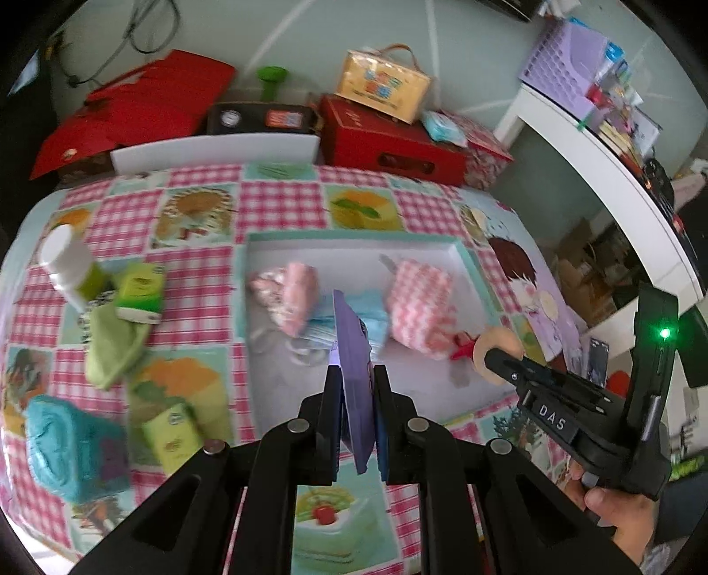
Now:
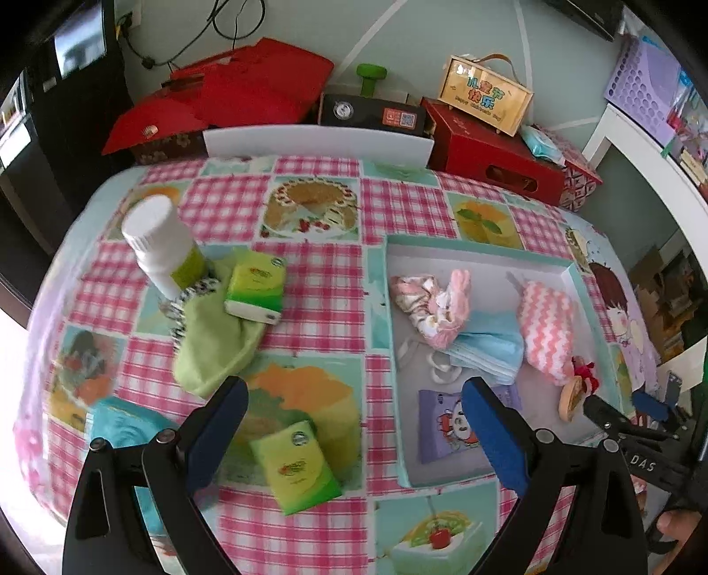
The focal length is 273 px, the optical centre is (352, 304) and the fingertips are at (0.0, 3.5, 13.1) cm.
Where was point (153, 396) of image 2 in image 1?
[76, 397]
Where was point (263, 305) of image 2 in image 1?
[145, 308]
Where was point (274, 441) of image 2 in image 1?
[156, 422]
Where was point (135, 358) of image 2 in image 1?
[61, 367]
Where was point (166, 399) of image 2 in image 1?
[85, 398]
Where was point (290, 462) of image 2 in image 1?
[170, 440]
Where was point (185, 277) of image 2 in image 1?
[87, 291]
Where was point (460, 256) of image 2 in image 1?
[329, 244]
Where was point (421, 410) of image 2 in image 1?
[283, 390]
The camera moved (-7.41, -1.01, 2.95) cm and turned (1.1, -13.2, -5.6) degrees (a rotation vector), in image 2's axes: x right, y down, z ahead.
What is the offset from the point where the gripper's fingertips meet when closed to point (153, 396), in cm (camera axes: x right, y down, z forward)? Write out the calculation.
Match in image 1: (76, 397)
Lens distortion: too large to triangulate
Depth ≈ 19.1 cm
Right of the camera ≈ -18.4 cm
Down from the camera ≈ 8.5 cm
From the fingertips = (right, down, depth) - fingertips = (-18.4, 8.5, 19.1) - (0.0, 3.5, 13.1) = (-18.4, 5.0, 6.0) cm
If I closed now, would that point be between the fingertips? no
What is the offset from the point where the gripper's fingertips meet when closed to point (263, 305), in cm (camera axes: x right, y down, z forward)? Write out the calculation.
Match in image 1: (145, 308)
Lens distortion: too large to triangulate
Depth ≈ 21.4 cm
Right of the camera ≈ -7.3 cm
Down from the camera ≈ 0.1 cm
From the fingertips = (right, down, depth) - fingertips = (-7.3, 0.1, 21.4) - (0.0, 3.5, 13.1) = (-7.3, -3.4, 8.3) cm
If I closed now, would that point be between the fingertips? no
